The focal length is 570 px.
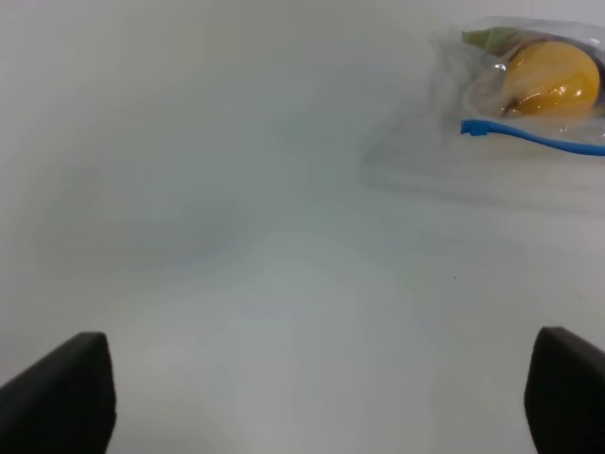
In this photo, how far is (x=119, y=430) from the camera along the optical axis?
15.01 inches

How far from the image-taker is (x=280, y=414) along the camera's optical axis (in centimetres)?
39.3

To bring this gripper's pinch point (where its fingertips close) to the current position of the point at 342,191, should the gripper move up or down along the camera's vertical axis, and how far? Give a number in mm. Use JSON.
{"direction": "up", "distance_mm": 62}

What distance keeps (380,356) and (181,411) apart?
14.4 centimetres

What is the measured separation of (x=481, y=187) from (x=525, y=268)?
0.246ft

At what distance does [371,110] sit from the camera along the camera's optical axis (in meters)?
0.503

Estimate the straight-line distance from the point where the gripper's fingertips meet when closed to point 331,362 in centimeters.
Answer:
29.8

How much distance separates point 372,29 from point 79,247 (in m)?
0.329

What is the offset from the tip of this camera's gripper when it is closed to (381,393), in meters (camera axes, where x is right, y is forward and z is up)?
(0.048, 0.280, -0.085)

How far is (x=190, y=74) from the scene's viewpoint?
20.01 inches

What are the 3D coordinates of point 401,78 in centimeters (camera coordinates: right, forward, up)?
(8.4, 52.0, 13.7)

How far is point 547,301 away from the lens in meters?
0.436

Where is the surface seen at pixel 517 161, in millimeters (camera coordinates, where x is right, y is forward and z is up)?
(178, 490, 59)

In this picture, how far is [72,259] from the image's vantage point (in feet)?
1.436

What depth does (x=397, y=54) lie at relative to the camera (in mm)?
533

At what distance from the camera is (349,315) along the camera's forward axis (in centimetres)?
43.1

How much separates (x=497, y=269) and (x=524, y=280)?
0.069 ft

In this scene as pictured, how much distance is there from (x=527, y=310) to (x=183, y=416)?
0.854ft

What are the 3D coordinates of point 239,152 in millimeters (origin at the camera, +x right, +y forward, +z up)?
(-57, 478, 65)

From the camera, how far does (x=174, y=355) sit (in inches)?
16.20

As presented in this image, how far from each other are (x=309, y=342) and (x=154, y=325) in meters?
0.114

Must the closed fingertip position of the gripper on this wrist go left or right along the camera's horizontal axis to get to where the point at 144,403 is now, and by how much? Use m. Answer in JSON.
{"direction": "left", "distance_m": 0.115}
